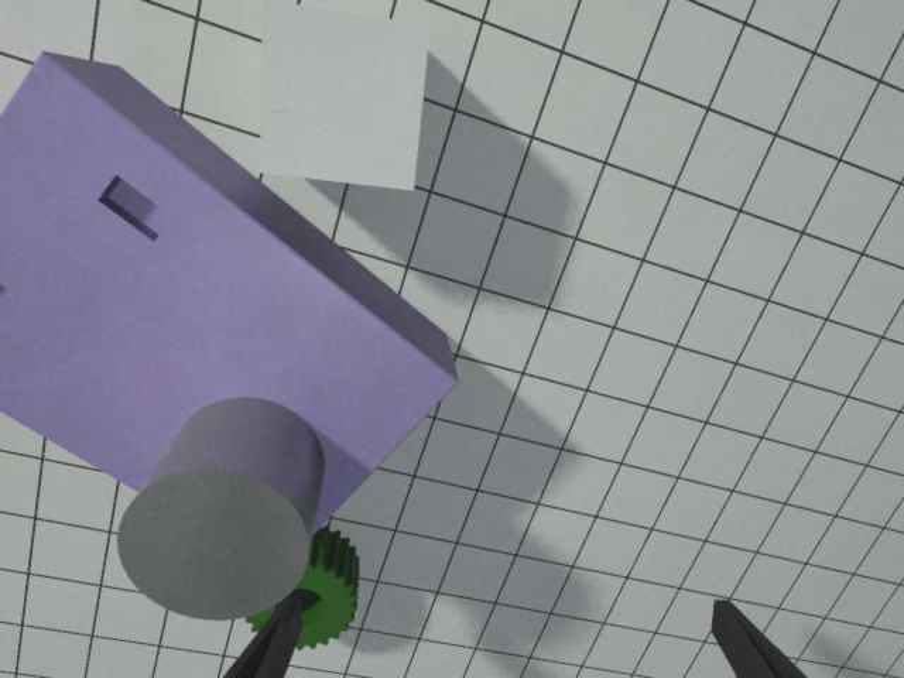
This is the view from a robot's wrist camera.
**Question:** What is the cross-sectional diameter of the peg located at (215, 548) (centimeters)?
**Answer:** 3.5

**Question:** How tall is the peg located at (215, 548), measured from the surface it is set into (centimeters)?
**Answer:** 2.9

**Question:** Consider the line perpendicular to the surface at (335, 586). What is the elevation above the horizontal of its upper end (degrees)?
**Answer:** 90

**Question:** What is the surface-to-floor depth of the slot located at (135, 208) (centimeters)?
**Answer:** 0.5

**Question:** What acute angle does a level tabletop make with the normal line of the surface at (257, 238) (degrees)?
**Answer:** 89

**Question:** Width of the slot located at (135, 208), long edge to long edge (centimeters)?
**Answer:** 0.6

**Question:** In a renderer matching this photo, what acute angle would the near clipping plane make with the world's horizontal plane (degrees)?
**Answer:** 21

